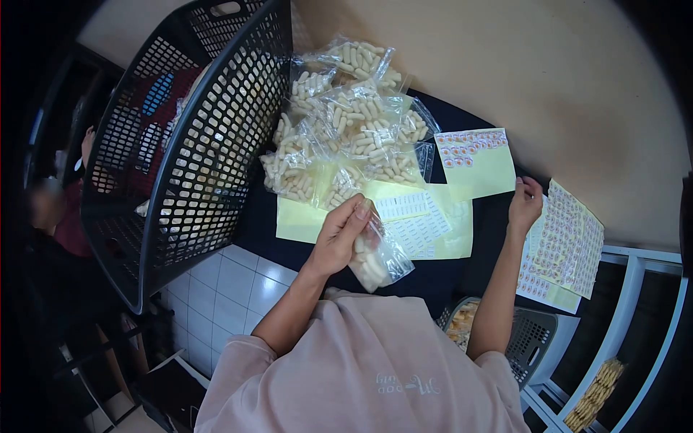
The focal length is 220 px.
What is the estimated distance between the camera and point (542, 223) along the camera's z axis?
0.52m

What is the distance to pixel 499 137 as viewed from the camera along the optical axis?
0.45 meters

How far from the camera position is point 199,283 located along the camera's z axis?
57.79 inches

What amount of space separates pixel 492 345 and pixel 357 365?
0.917 ft

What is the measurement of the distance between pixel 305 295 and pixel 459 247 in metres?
0.34

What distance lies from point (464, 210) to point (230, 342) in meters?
0.53

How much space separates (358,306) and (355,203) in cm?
17.8

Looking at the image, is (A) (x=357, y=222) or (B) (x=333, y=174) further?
(B) (x=333, y=174)

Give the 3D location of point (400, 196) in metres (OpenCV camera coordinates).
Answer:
(0.090, -0.068, 0.466)

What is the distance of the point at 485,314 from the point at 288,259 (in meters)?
0.43

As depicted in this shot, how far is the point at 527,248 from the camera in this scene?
52.9 centimetres

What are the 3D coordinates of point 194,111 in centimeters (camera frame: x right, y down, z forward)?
(-18.5, -13.1, 17.3)

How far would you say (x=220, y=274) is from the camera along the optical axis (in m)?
1.43

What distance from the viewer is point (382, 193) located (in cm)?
46.7

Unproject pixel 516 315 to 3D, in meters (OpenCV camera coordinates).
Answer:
(0.754, 0.418, 0.800)

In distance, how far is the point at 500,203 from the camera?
1.692ft

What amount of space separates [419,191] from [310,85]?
1.044 ft

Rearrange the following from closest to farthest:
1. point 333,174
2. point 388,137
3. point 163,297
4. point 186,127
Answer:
point 186,127, point 388,137, point 333,174, point 163,297

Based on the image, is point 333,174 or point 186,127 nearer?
point 186,127

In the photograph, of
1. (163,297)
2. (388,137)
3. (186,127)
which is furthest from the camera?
(163,297)

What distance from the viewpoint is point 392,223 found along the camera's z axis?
0.47 m

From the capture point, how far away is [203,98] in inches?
6.95

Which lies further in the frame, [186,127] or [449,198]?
[449,198]
